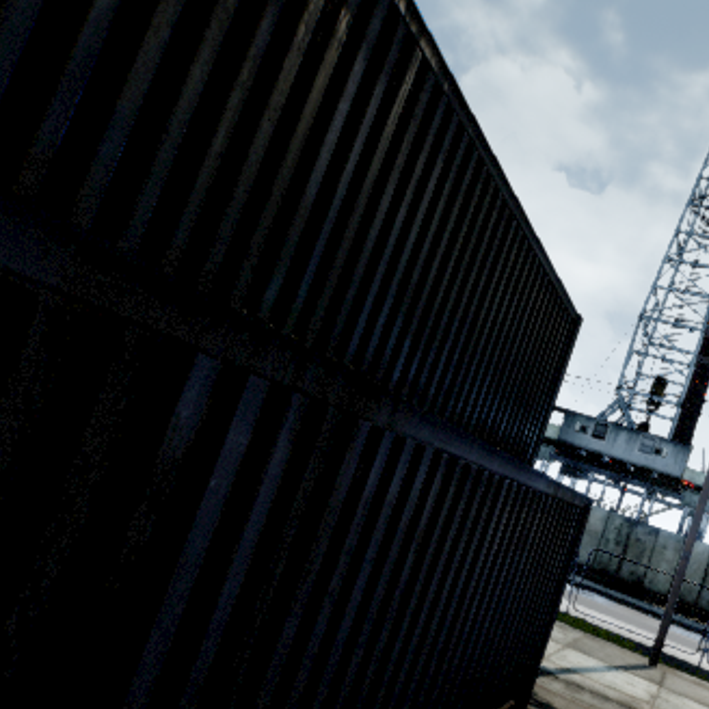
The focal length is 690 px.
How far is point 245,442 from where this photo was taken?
284 cm

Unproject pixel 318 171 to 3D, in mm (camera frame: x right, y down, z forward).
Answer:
(-202, -1268, 5121)

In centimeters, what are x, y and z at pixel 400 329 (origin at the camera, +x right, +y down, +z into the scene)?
(49, -22, 667)

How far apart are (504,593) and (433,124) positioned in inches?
179

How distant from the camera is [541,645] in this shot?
29.2 feet

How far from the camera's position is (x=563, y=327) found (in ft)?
36.5

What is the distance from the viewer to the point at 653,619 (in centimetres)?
2533

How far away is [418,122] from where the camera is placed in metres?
6.02

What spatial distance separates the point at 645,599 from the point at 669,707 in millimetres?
20237

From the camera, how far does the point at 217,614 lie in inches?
116

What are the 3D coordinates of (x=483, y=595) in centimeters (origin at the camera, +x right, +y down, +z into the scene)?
(120, 223, 612)

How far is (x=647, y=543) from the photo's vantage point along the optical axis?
29.9 metres

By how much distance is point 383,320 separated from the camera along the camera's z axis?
633 cm

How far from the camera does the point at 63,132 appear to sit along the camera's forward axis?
142 inches

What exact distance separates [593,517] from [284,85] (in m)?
30.8
